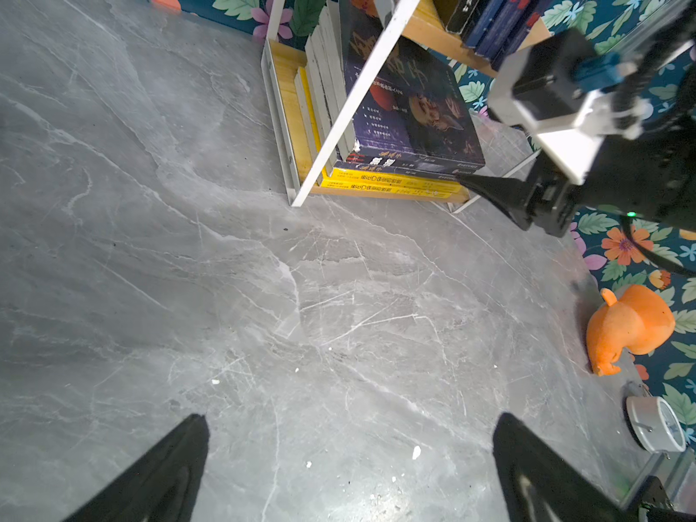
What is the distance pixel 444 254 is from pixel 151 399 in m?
0.380

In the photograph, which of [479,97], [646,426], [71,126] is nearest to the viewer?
[71,126]

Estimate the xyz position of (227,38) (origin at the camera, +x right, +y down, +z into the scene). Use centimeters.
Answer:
(-15.7, -27.2, 38.4)

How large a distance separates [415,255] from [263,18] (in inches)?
14.99

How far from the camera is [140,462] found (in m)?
0.068

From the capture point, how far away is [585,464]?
0.423 m

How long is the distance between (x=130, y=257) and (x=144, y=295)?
0.033 m

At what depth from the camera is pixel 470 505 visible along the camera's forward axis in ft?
1.020

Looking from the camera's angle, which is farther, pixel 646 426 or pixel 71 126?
pixel 646 426

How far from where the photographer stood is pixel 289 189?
1.122 feet

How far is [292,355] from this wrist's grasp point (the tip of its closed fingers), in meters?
0.195

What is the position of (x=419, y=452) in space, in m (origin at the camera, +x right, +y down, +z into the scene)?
(0.076, 0.189, 0.305)

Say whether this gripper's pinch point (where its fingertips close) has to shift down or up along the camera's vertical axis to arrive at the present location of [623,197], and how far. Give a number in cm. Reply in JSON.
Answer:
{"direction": "up", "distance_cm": 9.3}

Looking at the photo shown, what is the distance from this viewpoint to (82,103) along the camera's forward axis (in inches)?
10.62

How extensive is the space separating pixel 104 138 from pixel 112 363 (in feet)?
0.619

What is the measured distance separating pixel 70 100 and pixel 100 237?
5.12 inches

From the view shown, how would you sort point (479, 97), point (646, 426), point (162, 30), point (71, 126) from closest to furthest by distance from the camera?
point (71, 126) → point (162, 30) → point (646, 426) → point (479, 97)

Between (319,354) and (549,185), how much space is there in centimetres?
24.0

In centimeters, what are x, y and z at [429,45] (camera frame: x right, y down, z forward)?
(5.4, -13.4, 19.4)

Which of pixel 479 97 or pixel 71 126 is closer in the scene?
pixel 71 126

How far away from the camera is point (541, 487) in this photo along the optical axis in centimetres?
7.5

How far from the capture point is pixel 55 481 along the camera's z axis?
18.1cm

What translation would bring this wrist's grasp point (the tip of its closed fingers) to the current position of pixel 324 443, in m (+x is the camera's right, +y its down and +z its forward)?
(-0.022, 0.103, 0.170)

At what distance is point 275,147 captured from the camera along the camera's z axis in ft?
1.171

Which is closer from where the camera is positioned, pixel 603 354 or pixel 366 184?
pixel 366 184

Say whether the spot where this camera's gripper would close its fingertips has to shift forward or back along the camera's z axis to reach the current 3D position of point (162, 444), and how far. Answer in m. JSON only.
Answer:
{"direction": "back", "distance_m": 0.019}

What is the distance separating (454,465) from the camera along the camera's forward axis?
1.046 ft
